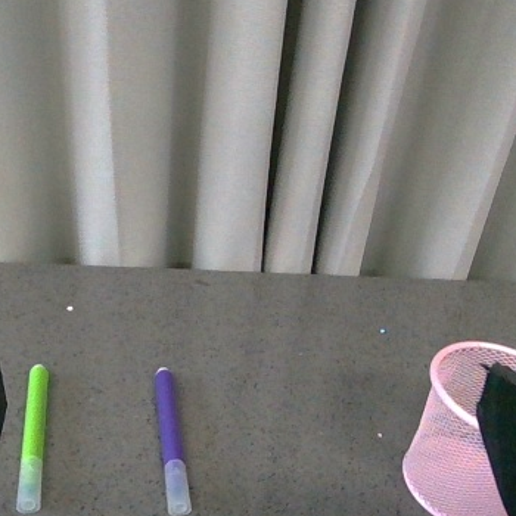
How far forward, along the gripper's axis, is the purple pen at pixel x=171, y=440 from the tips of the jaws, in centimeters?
Roughly 23.8 cm
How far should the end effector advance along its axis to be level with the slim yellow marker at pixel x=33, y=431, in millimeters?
Roughly 241 mm
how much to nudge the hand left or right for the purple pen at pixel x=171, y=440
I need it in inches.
0.7 in left
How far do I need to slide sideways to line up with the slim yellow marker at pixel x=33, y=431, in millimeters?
120 mm left
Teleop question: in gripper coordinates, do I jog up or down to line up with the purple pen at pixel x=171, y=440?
Down
